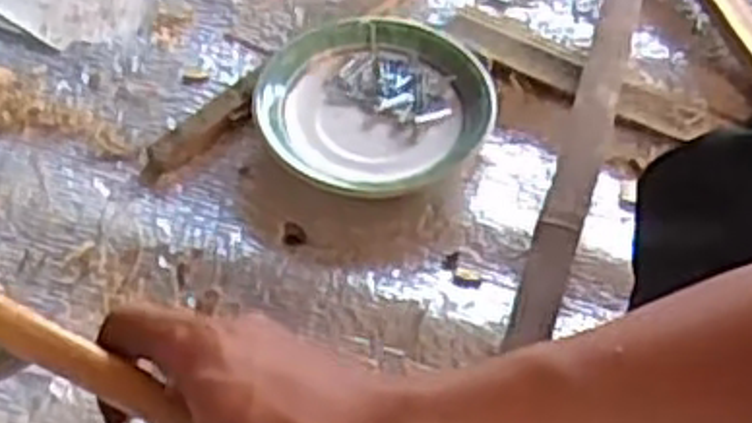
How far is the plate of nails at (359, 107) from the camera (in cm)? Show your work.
Endpoints: (252, 107), (497, 107)
Real size ≈ 14.0 cm
Size in pixels = 497 - 252 = 245 px
Focal length ≈ 1170 px
Depth = focal length * real size / size in pixels = 1170 * 14.0 / 245 = 66.9 cm
